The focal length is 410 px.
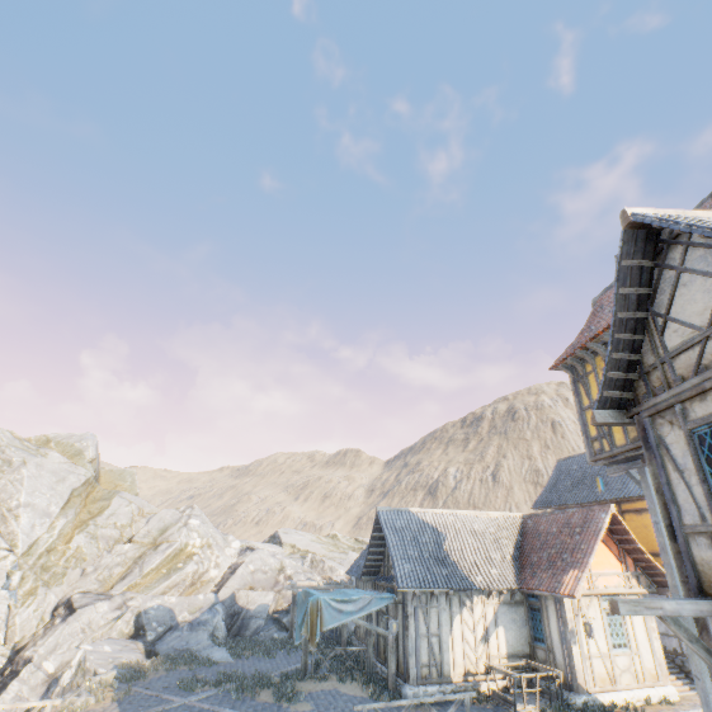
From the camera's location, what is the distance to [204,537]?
2865cm

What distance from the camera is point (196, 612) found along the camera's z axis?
22991 mm

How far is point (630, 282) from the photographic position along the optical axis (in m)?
7.04

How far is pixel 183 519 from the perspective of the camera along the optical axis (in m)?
29.4

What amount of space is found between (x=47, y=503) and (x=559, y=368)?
1196 inches

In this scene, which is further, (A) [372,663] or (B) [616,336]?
(A) [372,663]

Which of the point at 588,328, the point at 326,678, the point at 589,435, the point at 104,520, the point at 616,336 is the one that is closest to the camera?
the point at 616,336

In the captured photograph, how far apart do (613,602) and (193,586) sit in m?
26.9

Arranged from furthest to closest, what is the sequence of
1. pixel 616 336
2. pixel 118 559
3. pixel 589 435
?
pixel 118 559
pixel 589 435
pixel 616 336

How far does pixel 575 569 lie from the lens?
14.5 metres

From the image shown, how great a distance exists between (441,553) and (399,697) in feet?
16.5

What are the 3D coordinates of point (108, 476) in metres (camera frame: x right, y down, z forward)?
(-21.07, 10.32, 35.86)

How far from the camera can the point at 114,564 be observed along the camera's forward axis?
25.8 meters

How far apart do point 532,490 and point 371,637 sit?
6732cm

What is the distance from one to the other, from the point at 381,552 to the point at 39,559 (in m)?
20.2

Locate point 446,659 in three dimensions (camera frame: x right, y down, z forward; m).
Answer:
(3.39, 11.23, 15.04)

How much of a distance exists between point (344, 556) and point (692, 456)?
36410mm

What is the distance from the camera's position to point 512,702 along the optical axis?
13095 mm

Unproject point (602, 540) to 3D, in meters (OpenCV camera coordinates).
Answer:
(9.83, 7.31, 15.82)

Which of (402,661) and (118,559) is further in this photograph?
(118,559)

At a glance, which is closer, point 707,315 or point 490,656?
point 707,315

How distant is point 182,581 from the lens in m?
25.3

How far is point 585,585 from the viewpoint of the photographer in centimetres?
1492
